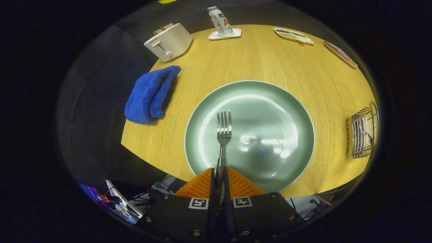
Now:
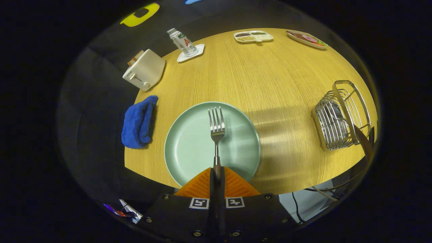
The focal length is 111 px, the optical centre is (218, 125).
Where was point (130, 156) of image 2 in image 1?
[131, 131]
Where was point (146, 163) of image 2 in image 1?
[151, 143]
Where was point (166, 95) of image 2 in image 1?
[191, 67]
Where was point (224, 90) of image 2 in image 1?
[270, 75]
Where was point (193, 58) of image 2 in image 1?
[229, 38]
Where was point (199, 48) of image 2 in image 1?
[236, 31]
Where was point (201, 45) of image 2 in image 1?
[238, 29]
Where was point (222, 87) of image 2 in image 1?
[267, 71]
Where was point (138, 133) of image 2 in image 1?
[149, 104]
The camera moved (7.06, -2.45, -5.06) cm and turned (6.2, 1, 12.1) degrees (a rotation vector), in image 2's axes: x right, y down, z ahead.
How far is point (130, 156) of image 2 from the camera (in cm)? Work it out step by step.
Match in image 1: (131, 131)
Lens distortion: too large to triangulate
Depth by eye: about 36.5 cm
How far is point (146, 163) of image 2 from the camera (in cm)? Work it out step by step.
Match in image 1: (151, 143)
Lens distortion: too large to triangulate
Depth by eye: about 29.9 cm
